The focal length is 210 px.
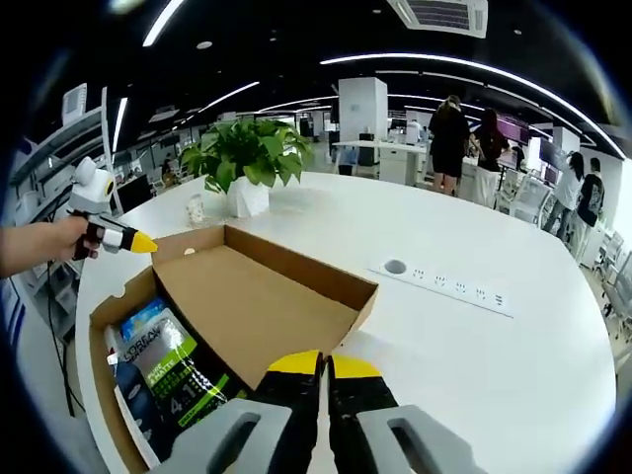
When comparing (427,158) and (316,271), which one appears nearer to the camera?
(316,271)

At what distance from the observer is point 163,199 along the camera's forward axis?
3.252 ft

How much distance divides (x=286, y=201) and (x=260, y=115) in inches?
263.11

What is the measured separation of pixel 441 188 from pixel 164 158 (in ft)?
22.59

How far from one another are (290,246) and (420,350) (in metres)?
0.32

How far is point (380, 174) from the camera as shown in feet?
9.57

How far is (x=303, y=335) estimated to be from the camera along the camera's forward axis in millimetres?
185

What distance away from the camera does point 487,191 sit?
191.8 centimetres

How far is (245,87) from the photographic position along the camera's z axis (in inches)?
148.48

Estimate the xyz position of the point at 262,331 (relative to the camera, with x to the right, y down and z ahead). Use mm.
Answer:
(-57, 71, 180)

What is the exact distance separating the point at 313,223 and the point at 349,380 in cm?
47.6

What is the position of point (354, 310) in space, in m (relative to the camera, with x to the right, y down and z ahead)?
(0.034, 0.063, 0.228)

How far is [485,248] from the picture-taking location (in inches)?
16.13

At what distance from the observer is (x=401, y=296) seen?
30.8cm

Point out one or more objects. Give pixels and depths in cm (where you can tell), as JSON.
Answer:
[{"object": "power strip", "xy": [444, 281], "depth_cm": 32.8}, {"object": "brown cardboard shoe box", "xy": [102, 318]}, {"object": "potted plant", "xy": [247, 158], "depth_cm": 47.2}]

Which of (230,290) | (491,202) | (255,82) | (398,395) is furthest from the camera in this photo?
(255,82)

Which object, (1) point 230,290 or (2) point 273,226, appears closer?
(1) point 230,290

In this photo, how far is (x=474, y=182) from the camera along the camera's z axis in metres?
2.02
